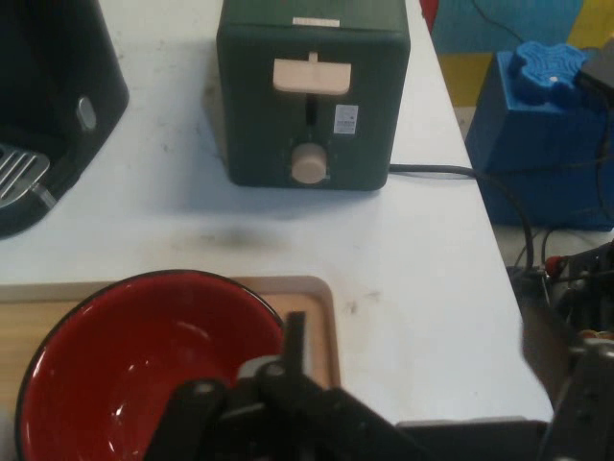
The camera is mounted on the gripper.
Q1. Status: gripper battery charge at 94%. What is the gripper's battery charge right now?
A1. It's at 94%.

Q2. Where along the depth axis is pixel 93,400, counting from the camera? [mm]
A2. 364 mm

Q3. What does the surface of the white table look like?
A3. It is mostly plain white with some brownish smudges and stains.

Q4. What's the z-distance of the lever seen at 312,75 from the camera? [mm]
A4. 369 mm

Q5. Need depth of the spot seen at 143,355 from the camera. [mm]
A5. 387 mm

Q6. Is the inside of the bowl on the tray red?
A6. Yes, it is red.

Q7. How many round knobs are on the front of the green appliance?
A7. There is one round knob on the front.

Q8. Pixel 328,50 — depth? [mm]
A8. 379 mm

